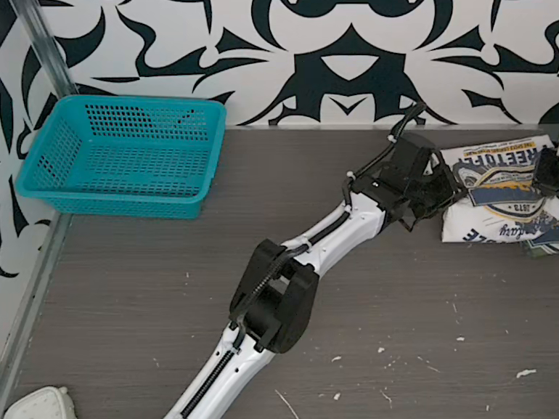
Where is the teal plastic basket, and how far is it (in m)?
(129, 156), 1.184 m
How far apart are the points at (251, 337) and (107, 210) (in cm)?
60.5
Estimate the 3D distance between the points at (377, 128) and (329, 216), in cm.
54.4
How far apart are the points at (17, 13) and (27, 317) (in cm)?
56.2
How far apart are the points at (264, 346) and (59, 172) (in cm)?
66.3
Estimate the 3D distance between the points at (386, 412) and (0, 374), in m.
0.652
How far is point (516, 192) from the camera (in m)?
1.025
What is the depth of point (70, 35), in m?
1.093
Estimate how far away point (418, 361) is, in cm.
90.1
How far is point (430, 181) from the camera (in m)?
0.950
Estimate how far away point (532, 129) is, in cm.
126.3
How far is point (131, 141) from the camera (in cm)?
119.1
